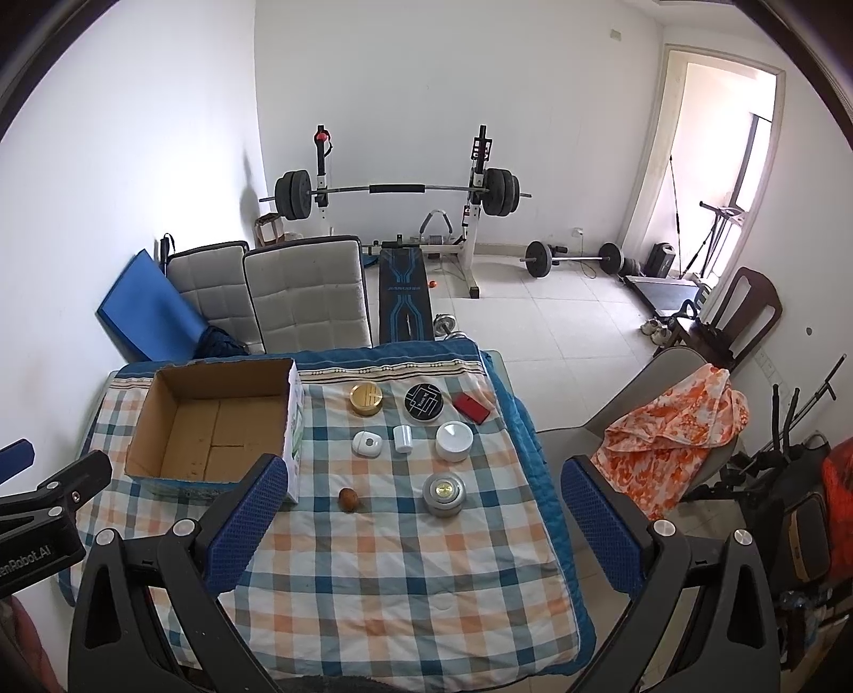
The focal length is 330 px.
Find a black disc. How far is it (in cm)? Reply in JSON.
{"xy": [537, 251], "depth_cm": 225.9}
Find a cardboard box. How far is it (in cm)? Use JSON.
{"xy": [208, 419], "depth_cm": 58.7}
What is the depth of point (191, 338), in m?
0.996
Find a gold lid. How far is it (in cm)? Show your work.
Position in the image: (365, 398)
Edge pixels: (366, 382), (366, 416)
Size in the image = 416 - 382 = 34 px
Actual size ≈ 6.9 cm
Depth = focal length × actual size / size in the image = 330 × 6.9 / 34 = 67.0 cm
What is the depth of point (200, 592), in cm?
4.5
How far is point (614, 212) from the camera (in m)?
2.308
